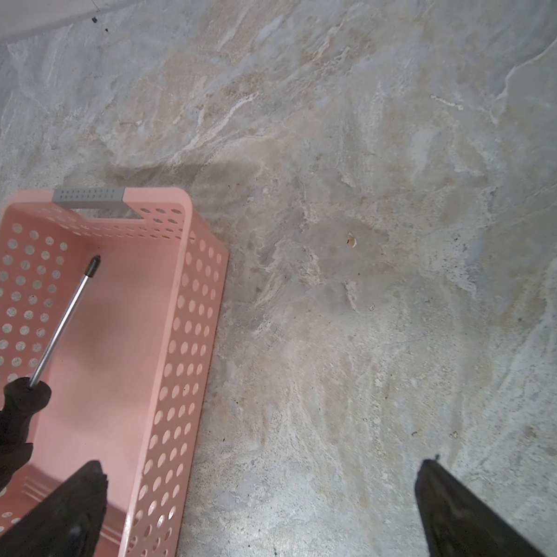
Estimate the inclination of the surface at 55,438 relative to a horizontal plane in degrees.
1
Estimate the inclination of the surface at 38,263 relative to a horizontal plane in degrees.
87
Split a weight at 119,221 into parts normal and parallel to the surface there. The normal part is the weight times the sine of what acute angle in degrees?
8
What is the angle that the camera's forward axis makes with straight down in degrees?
23
